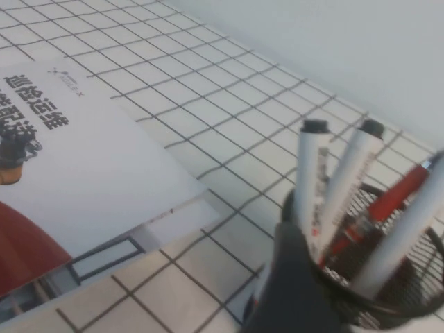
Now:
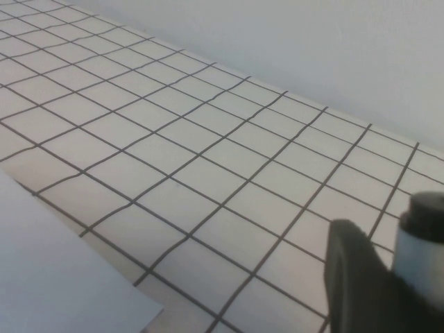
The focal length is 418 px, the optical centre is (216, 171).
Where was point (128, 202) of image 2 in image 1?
[184, 139]
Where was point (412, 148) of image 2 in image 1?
[396, 132]
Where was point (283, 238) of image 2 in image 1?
[285, 177]
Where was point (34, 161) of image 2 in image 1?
[123, 105]
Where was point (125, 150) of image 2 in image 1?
[183, 106]
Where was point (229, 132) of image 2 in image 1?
[258, 105]
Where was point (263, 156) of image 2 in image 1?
[280, 124]
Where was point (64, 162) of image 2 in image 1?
[142, 109]
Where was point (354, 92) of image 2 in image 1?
[359, 87]
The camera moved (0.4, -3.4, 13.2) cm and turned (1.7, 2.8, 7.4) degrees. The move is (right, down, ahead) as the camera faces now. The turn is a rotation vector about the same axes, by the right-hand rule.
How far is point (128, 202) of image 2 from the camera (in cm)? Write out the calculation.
Match in image 1: (184, 139)
Lens distortion: small
Corrected for the turn = (184, 139) rotated by (-1.7, -2.8, -7.4) degrees = (160, 157)
Shift in y = 157 - 202 = -45 px
Pixels from centre = 157 - 171 = -14 px
Depth = (focal length * move down - pixels from centre * move ahead) / shift = (418 * (-3.4) - (-14) * 13.2) / (-45) = (-1421.2 - (-184.8)) / (-45) = -1236.4 / (-45) = 27.5 cm
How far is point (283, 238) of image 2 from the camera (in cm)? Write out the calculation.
Match in image 1: (285, 177)
Lens distortion: small
Corrected for the turn = (285, 177) rotated by (-1.7, -2.8, -7.4) degrees = (265, 182)
Shift in y = 182 - 238 = -56 px
Pixels from centre = 182 - 171 = 11 px
Depth = (focal length * move down - pixels from centre * move ahead) / shift = (418 * (-3.4) - 11 * 13.2) / (-56) = (-1421.2 - 145.2) / (-56) = -1566.4 / (-56) = 28.0 cm
